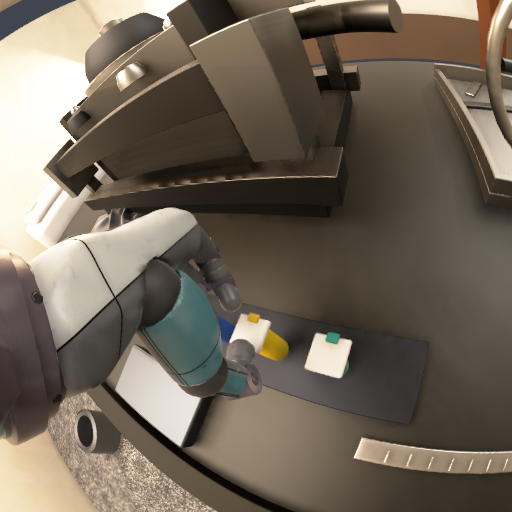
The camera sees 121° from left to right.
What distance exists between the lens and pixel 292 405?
0.755 feet

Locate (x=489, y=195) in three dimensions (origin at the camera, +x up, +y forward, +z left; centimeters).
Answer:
(8.7, 22.6, -33.6)

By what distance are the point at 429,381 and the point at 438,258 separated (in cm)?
15.0

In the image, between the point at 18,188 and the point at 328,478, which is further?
the point at 18,188

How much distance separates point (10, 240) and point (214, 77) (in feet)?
7.31

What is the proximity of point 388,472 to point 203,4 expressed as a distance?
0.56m

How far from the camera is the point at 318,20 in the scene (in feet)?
0.81

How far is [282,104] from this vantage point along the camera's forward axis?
0.17 meters

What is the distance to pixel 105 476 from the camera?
845mm

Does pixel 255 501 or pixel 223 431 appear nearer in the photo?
pixel 255 501

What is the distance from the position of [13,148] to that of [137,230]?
2328 mm

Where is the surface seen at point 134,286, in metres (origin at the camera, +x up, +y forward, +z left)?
(-0.011, 0.078, 0.043)

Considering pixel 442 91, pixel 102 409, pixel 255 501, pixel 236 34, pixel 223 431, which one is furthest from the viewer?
pixel 442 91

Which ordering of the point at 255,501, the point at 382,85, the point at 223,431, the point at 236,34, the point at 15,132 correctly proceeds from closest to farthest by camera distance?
the point at 236,34, the point at 255,501, the point at 223,431, the point at 382,85, the point at 15,132

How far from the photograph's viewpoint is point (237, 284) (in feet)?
1.14

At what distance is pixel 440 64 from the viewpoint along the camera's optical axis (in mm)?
372

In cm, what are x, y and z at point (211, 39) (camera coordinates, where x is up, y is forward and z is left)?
(16.7, 13.2, 3.4)

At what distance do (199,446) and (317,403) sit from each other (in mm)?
163

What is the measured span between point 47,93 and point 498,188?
8.962 ft

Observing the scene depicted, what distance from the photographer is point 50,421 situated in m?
1.23

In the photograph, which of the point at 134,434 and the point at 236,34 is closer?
the point at 236,34

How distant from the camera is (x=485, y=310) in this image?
18.6cm

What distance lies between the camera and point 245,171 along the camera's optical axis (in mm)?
317
